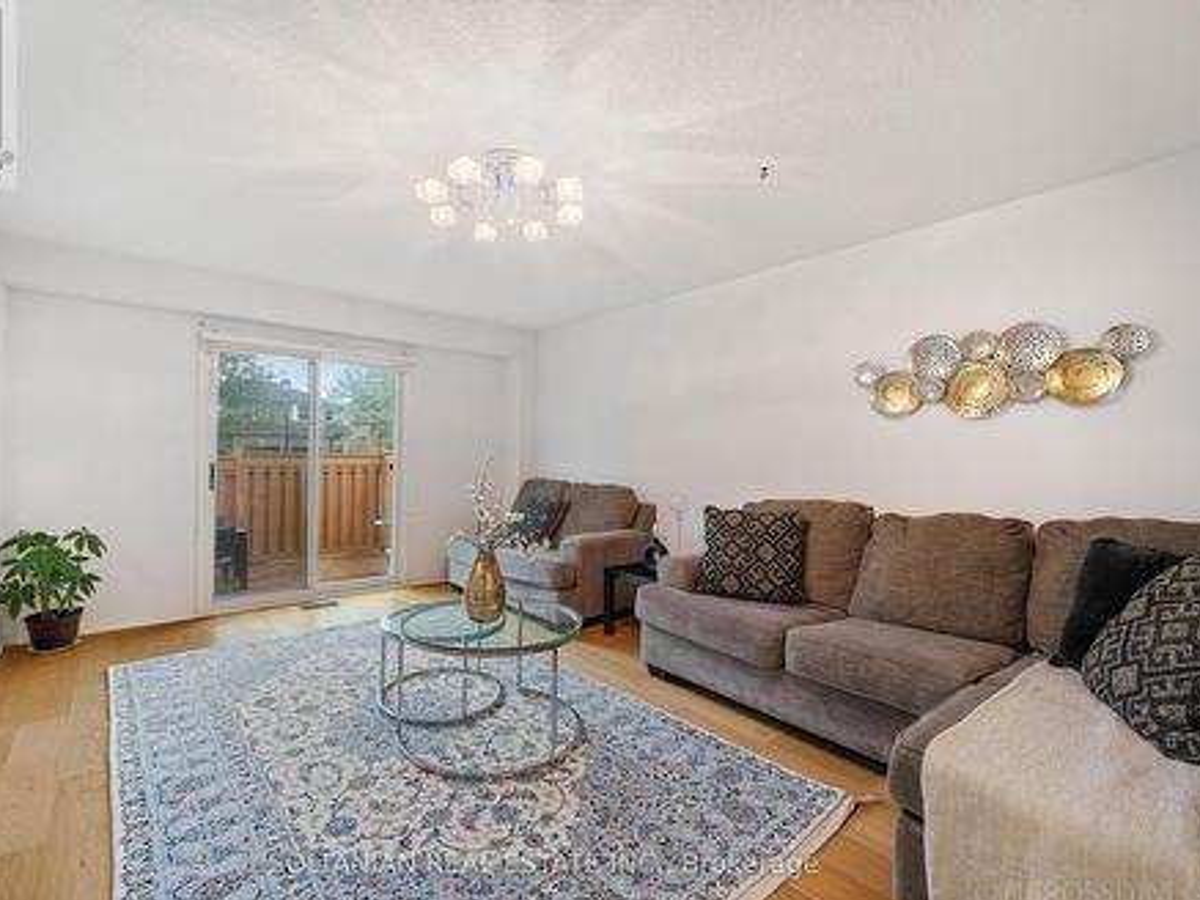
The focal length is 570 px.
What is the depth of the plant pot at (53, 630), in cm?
320.3
